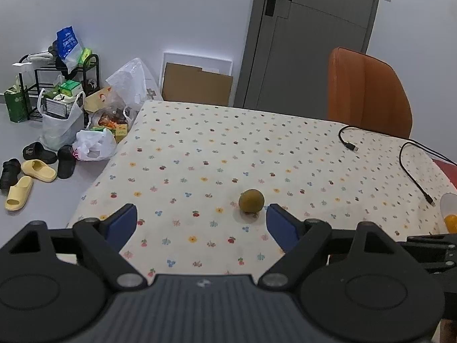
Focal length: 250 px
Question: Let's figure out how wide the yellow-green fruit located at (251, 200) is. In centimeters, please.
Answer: I'd put it at 2.8cm.

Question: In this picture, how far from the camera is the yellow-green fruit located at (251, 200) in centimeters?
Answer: I'd say 25.3cm.

